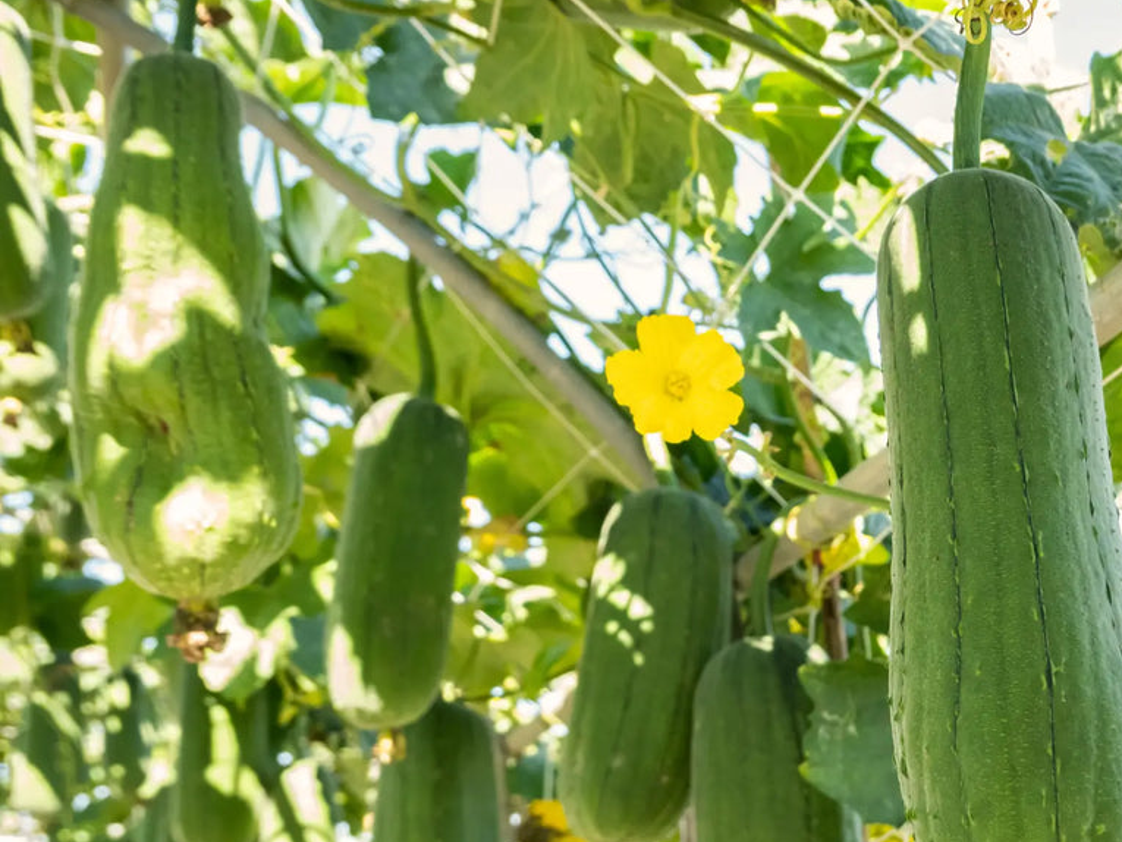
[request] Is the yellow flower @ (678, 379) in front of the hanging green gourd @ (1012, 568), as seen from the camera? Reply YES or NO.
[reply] NO
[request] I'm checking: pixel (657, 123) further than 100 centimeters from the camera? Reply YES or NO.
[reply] YES
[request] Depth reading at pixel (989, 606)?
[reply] 91 centimeters
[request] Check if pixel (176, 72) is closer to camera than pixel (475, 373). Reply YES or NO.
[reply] YES
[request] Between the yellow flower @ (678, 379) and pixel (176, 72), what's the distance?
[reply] 34 centimeters
